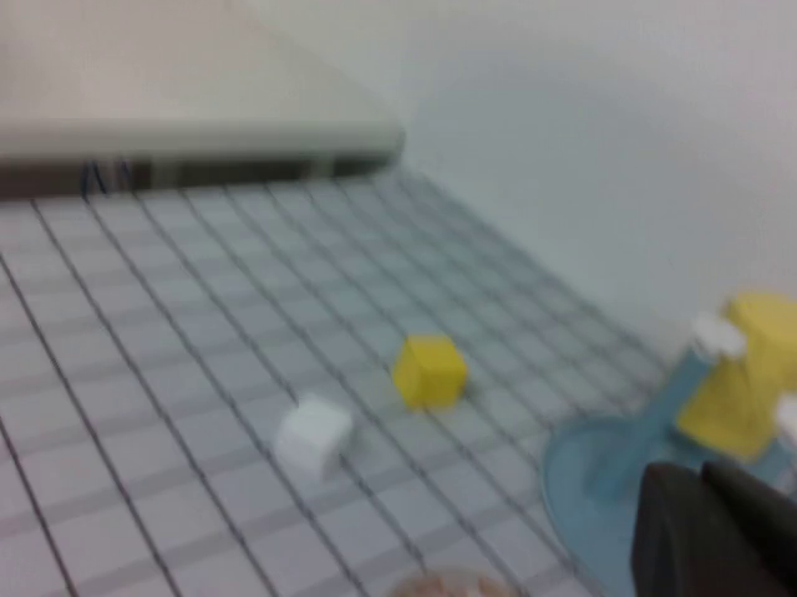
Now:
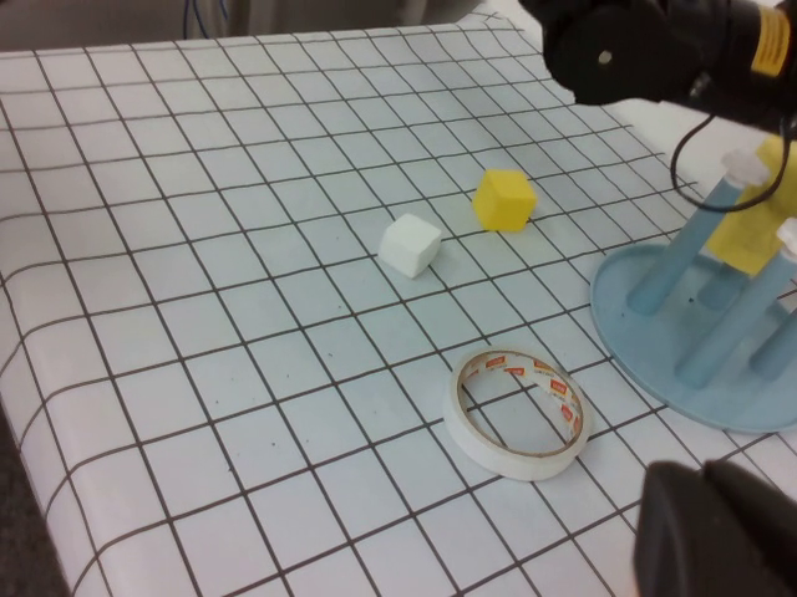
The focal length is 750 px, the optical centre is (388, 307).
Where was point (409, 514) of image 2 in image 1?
out of view
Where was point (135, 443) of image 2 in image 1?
out of view
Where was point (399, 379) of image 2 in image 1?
out of view
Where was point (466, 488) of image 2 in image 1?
out of view
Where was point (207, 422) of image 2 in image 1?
out of view
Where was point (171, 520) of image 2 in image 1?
out of view
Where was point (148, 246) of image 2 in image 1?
out of view
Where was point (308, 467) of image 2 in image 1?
out of view
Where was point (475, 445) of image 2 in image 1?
out of view
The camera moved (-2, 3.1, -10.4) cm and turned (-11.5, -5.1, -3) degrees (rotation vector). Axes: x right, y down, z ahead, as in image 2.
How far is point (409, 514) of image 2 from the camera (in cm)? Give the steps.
In image 1: out of view, so can't triangulate
Estimated depth ≈ 40.9 cm
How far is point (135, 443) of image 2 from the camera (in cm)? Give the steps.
In image 1: out of view, so can't triangulate
Estimated depth ≈ 39.9 cm
